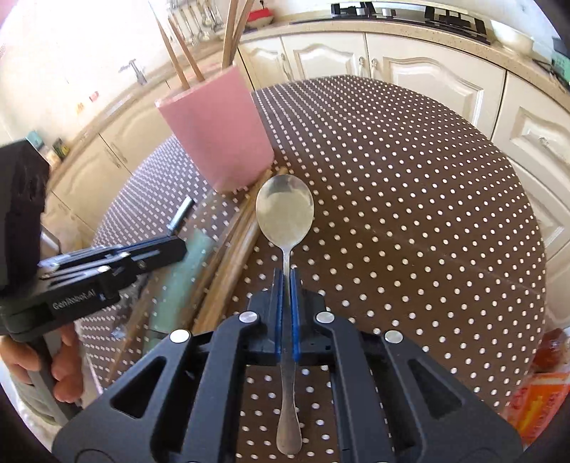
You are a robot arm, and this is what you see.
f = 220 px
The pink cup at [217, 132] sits 16.4 centimetres from the camera.
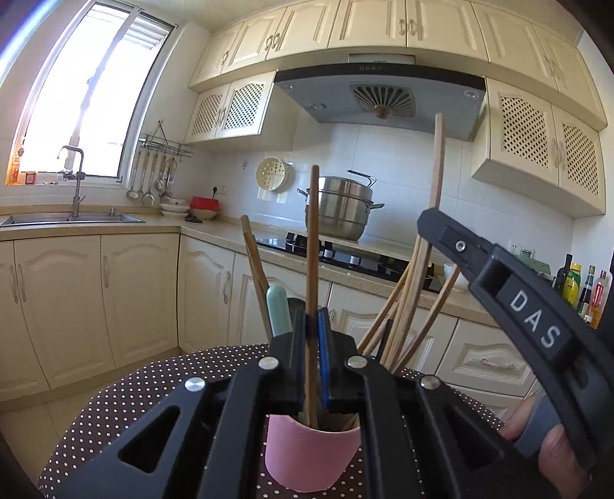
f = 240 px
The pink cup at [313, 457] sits 11.5 centimetres from the camera.
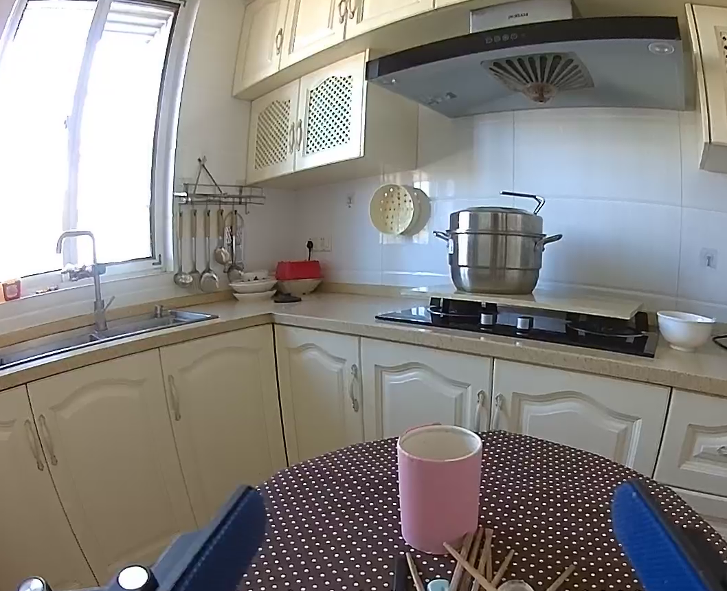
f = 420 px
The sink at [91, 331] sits 135.2 centimetres from the camera.
